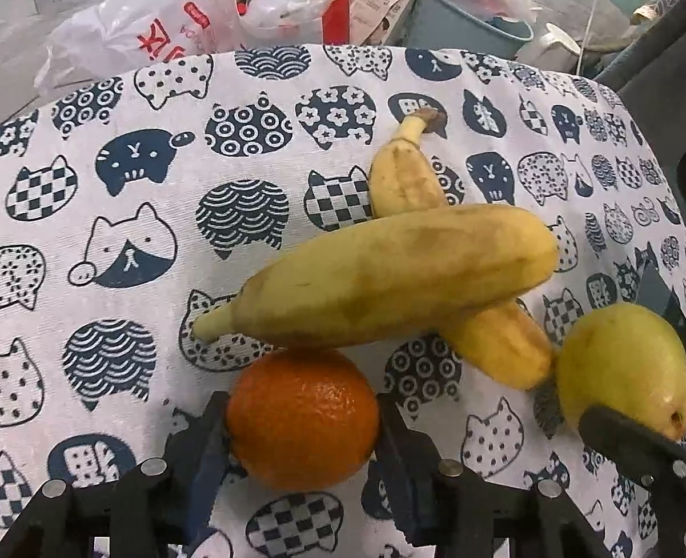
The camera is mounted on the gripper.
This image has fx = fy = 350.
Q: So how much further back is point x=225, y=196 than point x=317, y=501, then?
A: Point x=225, y=196 is 0.024 meters farther back.
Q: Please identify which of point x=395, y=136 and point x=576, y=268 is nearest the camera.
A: Should be point x=395, y=136.
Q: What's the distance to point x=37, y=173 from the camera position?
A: 0.116 meters.
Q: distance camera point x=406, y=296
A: That's 0.084 meters.
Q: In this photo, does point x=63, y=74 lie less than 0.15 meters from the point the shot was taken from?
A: No.
